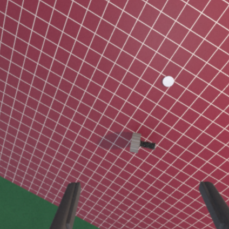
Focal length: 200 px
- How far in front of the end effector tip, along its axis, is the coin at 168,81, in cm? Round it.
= 24
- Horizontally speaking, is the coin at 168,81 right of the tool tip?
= yep
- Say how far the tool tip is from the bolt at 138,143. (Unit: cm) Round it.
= 25
